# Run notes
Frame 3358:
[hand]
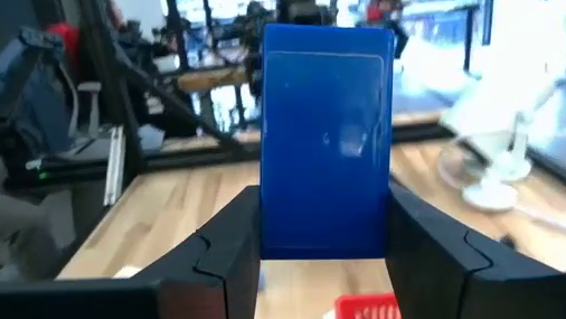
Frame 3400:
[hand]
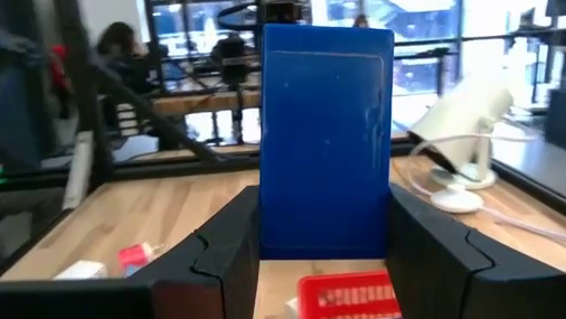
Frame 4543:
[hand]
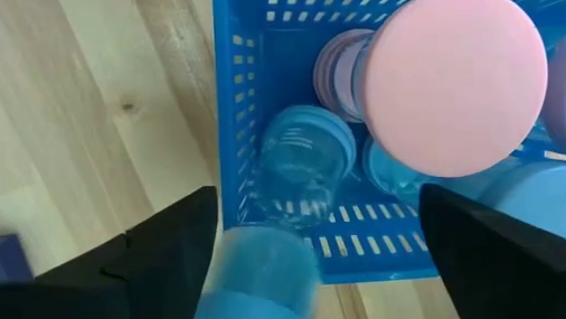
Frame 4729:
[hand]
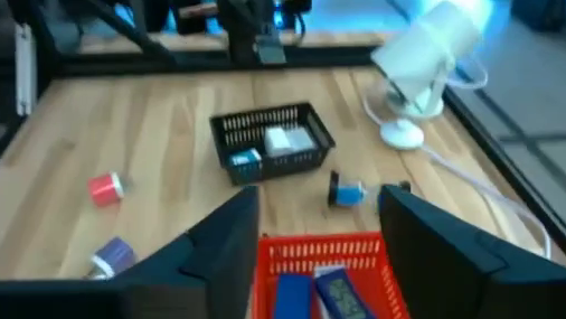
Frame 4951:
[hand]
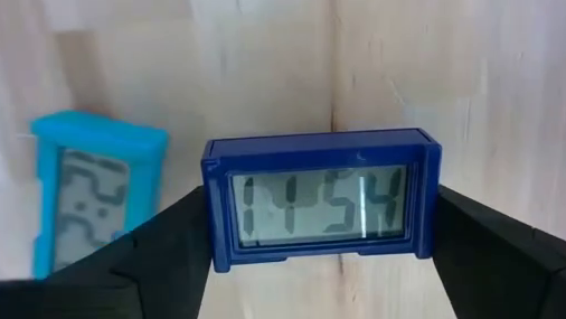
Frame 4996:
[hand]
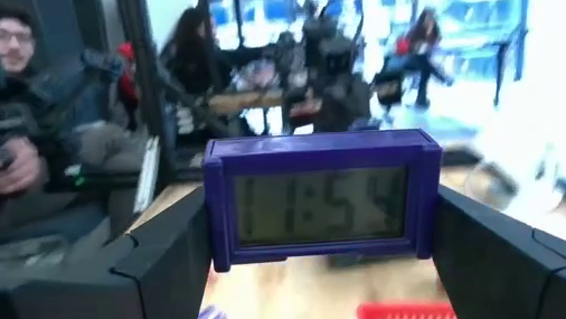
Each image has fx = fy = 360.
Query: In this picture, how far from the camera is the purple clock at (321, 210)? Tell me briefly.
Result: Close to 0.100 metres.
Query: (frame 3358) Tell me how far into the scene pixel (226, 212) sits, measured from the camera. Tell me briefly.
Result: It's 0.086 metres away.
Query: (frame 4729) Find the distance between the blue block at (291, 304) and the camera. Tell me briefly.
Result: Its depth is about 0.362 metres.
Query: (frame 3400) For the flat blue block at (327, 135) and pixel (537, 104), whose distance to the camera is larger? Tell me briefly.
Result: Farther: pixel (537, 104)
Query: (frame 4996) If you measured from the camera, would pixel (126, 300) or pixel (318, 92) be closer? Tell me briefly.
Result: Pixel (126, 300) sits closer.
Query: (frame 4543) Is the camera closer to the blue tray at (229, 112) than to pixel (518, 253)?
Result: No
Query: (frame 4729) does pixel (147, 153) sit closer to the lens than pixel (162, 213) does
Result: No
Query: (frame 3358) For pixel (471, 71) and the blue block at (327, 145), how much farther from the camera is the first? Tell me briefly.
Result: Roughly 3.678 metres.
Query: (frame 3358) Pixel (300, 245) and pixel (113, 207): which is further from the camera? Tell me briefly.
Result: Pixel (113, 207) is further away.
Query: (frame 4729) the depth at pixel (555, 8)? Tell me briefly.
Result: Roughly 2.777 metres from the viewpoint.
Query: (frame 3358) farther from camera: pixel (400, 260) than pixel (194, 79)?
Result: No
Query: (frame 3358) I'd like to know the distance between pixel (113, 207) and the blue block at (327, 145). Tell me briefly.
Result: Straight line: 0.634 metres.
